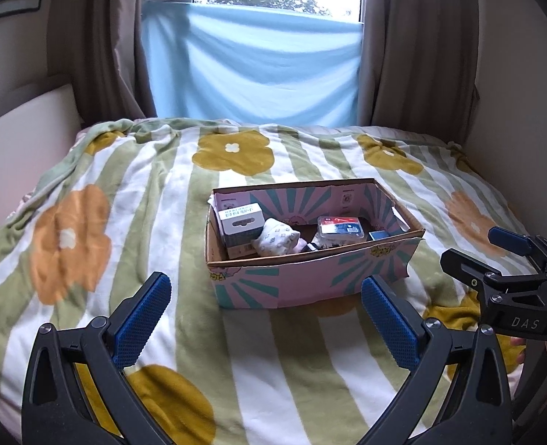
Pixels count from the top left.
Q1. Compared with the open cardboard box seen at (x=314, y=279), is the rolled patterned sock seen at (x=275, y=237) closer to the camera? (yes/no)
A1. no

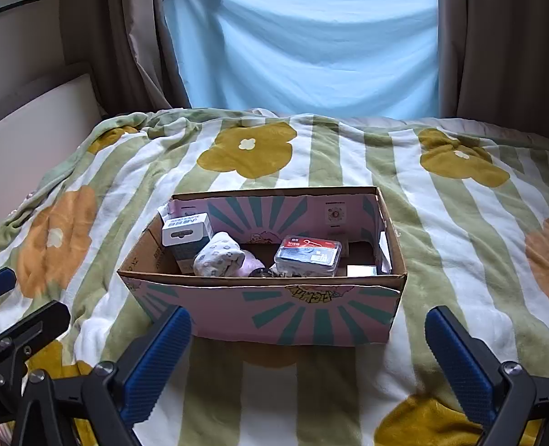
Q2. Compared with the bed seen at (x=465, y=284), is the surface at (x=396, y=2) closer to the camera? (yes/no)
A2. no

